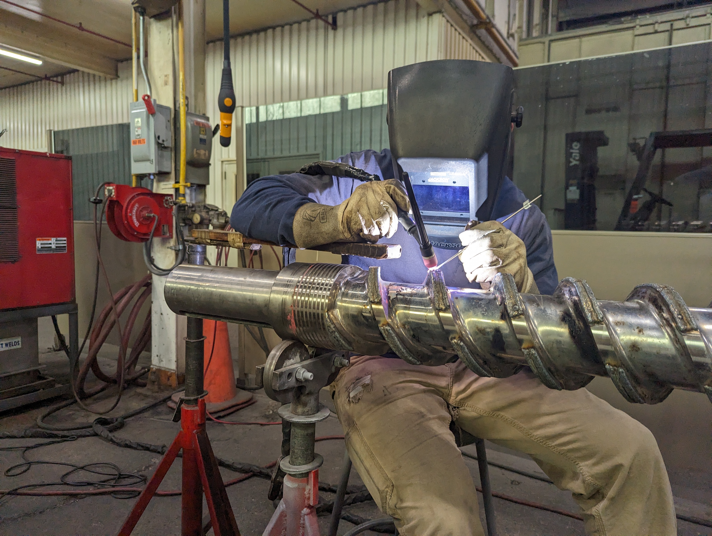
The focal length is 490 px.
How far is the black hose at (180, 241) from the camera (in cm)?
280.0
